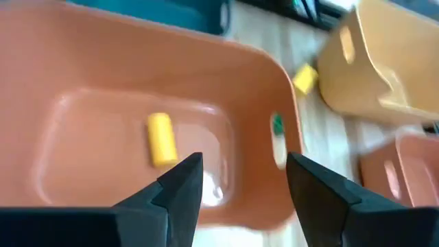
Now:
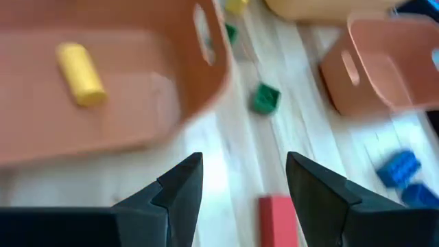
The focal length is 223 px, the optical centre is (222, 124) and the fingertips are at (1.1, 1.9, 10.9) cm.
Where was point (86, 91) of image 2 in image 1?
[165, 161]
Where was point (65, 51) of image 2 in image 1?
[155, 120]
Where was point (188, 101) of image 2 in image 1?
[242, 188]
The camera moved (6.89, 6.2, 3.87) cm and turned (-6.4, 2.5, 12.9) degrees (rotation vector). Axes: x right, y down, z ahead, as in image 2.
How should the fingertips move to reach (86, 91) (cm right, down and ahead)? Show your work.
In image 1: (165, 161)
Lens distortion: small
Without the rotation = (165, 161) rotated by (6.4, -2.5, -12.9) degrees = (162, 149)
Disparity in x = 162 − 86 = 76 px
Pixels from centre = 162 − 222 = -60 px
Depth = (focal length × move right − pixels from centre × move ahead) ÷ disparity = (223 × 6.89 − (-60) × 3.87) ÷ 76 = (1536.47 − (-232.2)) ÷ 76 = 1768.67 ÷ 76 = 23.3 cm
Right of the camera = (x − centre x) × depth ÷ focal length = (86 − 222) × 23.3 ÷ 223 = -14.2 cm
Down from the camera = (y − centre y) × depth ÷ focal length = (91 − 124) × 23.3 ÷ 223 = -3.4 cm
Offset = (right, down, depth) − fingertips = (-14.2, -3.4, 23.3) − (1.1, 1.9, 10.9) = (-15.3, -5.3, 12.4) cm
Between the fingers? no
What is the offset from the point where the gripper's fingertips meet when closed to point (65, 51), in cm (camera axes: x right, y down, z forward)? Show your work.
In image 1: (155, 120)
Lens distortion: small
Without the rotation = (155, 120) rotated by (6.4, -2.5, -12.9) degrees = (142, 111)
Disparity in x = 142 − 65 = 77 px
Pixels from centre = 142 − 222 = -80 px
Depth = (focal length × move right − pixels from centre × move ahead) ÷ disparity = (223 × 6.89 − (-80) × 3.87) ÷ 77 = (1536.47 − (-309.6)) ÷ 77 = 1846.07 ÷ 77 = 24.0 cm
Right of the camera ≈ -17.1 cm
Down from the camera ≈ -8.0 cm
Offset = (right, down, depth) − fingertips = (-17.1, -8.0, 24.0) − (1.1, 1.9, 10.9) = (-18.2, -9.9, 13.1) cm
Between the fingers? no
